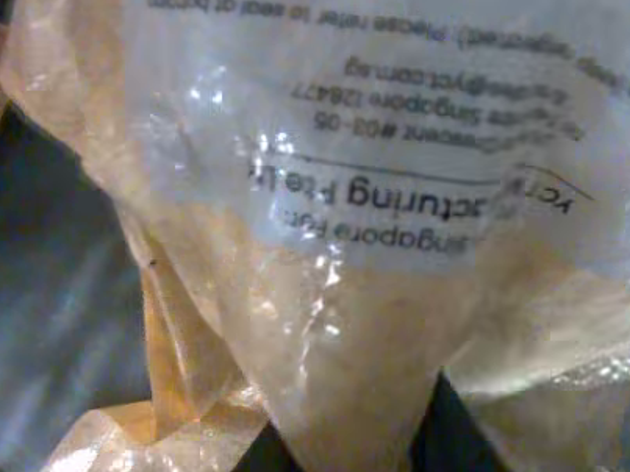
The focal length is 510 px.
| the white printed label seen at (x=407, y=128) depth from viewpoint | 3 inches |
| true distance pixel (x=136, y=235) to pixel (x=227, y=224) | 1 inch |
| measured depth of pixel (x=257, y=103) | 3 inches |
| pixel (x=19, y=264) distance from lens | 4 inches |
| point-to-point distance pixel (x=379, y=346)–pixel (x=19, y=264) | 3 inches |
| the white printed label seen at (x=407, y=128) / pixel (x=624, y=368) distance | 3 inches |
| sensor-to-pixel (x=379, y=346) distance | 3 inches |
